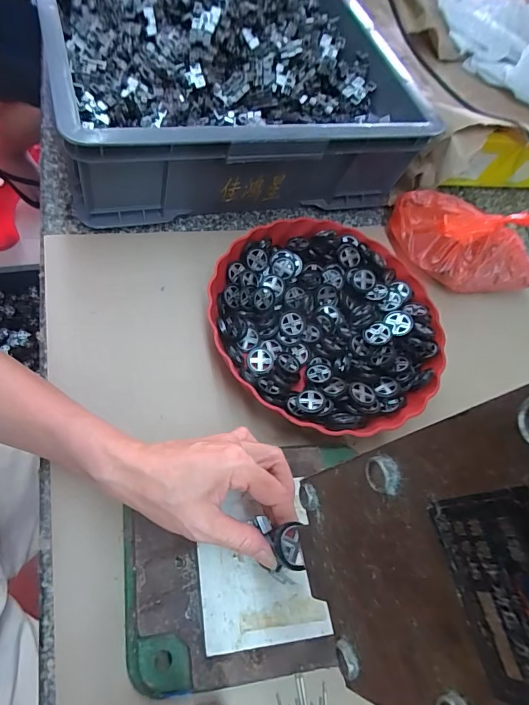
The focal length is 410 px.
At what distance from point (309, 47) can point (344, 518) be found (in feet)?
2.032

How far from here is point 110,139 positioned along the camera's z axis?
1.110ft

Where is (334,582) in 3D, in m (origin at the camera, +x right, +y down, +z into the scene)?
(0.023, 0.088, 0.162)

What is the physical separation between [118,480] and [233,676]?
15.5cm

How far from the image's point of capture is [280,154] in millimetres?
429

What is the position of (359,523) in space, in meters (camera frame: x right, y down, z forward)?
(0.029, 0.057, 0.144)

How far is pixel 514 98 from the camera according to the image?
0.722 meters

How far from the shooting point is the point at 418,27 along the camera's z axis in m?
0.696

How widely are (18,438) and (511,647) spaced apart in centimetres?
31.1

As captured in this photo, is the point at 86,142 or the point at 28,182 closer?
the point at 86,142

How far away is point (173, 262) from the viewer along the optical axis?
454 mm

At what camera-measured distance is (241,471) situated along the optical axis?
0.265 metres

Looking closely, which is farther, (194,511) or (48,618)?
(48,618)

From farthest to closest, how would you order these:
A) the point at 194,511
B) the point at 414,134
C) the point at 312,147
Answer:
1. the point at 414,134
2. the point at 312,147
3. the point at 194,511

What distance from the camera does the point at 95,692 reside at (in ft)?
0.900

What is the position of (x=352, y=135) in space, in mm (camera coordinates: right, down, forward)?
(83, -228, 444)

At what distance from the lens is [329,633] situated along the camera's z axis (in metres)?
0.295

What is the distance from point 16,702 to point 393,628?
1.527ft

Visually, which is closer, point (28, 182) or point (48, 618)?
point (48, 618)

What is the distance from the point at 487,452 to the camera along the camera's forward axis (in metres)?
0.096

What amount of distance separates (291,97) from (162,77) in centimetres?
17.9

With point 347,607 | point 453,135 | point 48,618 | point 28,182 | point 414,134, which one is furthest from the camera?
point 28,182

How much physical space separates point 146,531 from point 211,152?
34.7 cm
